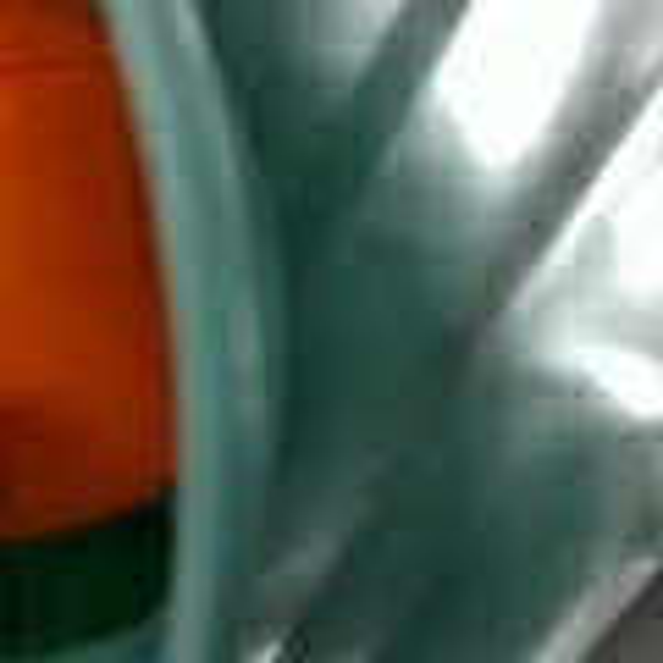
Question: How much larger is the depth of the surface at (428, 151) than that of the surface at (52, 212) (cm)? Just the number.
Answer: 2.3

Question: How far from the camera would you say the surface at (317, 245) is (cm)? Just the number.
Answer: 8.8

Question: the depth at the surface at (544, 190) (cm)? Just the number.
Answer: 8.5

Question: Compute the depth of the surface at (284, 140) in camera coordinates. Use cm. Just the number.
Answer: 8.7

Question: what's the real distance the surface at (284, 140) to the surface at (411, 290)
Use cm. Just the number.
Answer: 2.0

Question: Range to the surface at (411, 290) (cm)? Just the number.
Answer: 8.7

